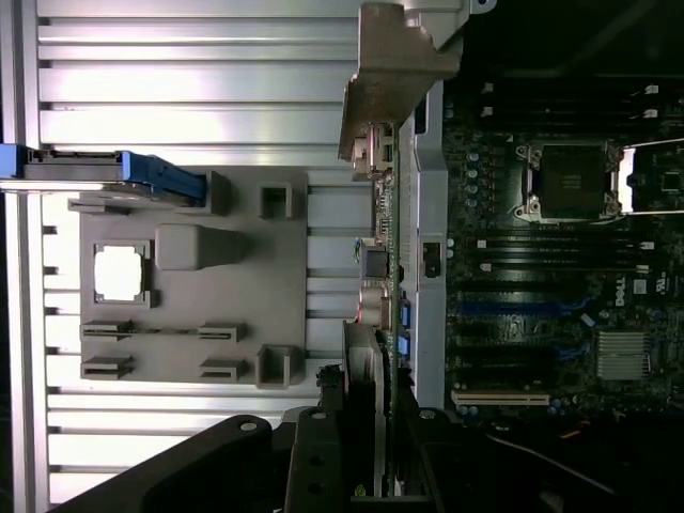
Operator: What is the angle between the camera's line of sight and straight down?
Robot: 2 deg
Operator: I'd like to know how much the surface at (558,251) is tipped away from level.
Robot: 1 deg
